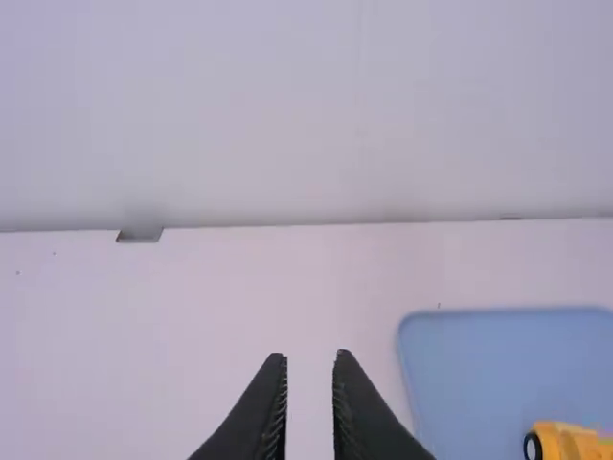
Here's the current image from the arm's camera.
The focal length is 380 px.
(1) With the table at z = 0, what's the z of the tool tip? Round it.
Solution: About 11 inches
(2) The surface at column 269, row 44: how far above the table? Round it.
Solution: About 10 inches
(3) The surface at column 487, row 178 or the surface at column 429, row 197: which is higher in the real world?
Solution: The surface at column 487, row 178
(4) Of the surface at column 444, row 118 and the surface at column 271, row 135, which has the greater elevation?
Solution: The surface at column 444, row 118
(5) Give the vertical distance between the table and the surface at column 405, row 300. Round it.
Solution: About 0 inches
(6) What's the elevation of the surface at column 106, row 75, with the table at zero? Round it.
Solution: About 9 inches
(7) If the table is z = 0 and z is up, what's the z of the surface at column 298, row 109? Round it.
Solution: About 7 inches
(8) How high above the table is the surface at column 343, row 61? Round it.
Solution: About 9 inches
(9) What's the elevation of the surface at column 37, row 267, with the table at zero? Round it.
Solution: About 0 inches
